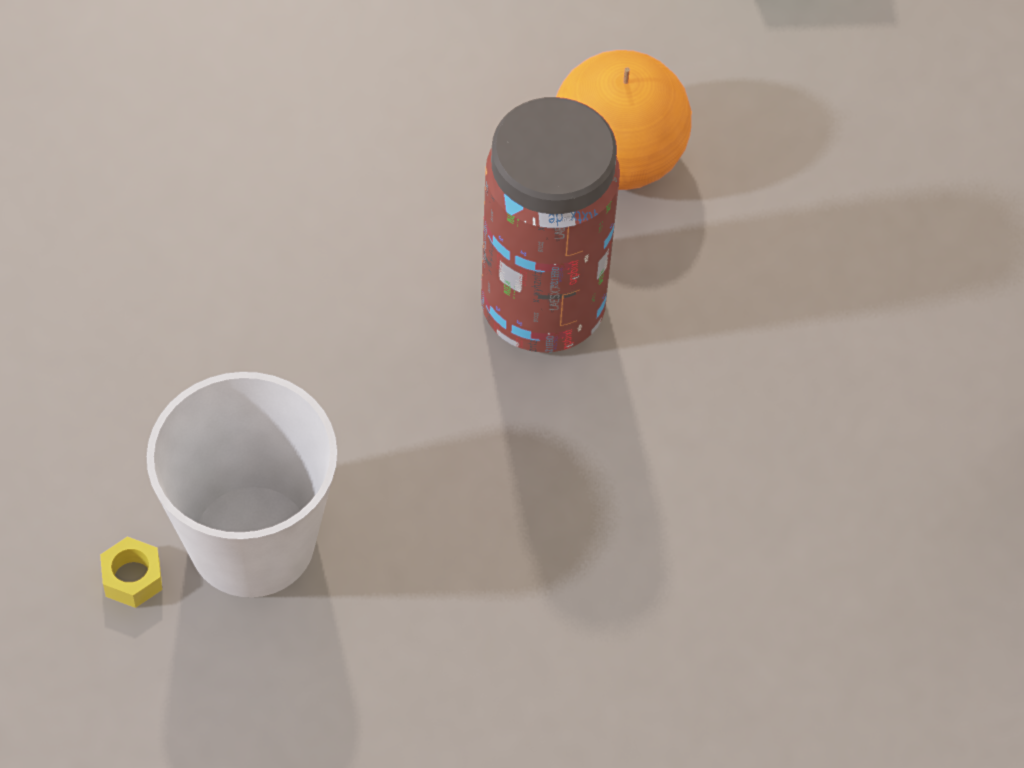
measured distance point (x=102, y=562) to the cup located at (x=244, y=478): 0.08 m
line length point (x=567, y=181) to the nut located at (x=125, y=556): 0.26 m
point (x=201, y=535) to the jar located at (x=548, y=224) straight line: 0.20 m
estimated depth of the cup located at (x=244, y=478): 1.28 m
